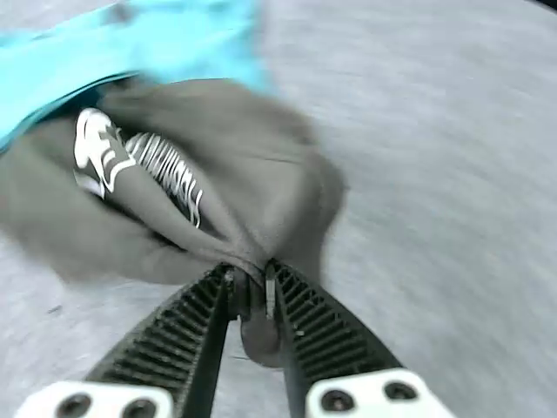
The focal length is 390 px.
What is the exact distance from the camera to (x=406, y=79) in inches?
13.18

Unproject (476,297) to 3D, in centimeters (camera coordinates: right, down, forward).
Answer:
(16.5, 7.3, 31.5)

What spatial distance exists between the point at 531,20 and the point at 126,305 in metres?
0.416

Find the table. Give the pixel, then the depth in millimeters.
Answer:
(452, 131), 330 millimeters

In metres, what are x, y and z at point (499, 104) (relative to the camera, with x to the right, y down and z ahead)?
(0.195, -0.085, 0.334)

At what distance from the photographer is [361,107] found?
331mm

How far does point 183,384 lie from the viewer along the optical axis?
79mm

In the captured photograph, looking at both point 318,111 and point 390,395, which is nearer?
point 390,395

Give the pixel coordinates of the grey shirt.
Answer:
(217, 173)

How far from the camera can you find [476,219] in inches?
12.64

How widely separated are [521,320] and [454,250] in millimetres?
76

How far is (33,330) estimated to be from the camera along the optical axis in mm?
302

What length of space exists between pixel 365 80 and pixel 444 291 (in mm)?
183

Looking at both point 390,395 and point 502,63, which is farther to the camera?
point 502,63

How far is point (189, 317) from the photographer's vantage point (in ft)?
0.326

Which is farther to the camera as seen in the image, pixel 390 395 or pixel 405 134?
pixel 405 134

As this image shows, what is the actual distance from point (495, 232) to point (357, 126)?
5.53 inches

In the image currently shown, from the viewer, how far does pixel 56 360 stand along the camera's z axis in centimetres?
30.0

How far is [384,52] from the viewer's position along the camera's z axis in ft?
1.106
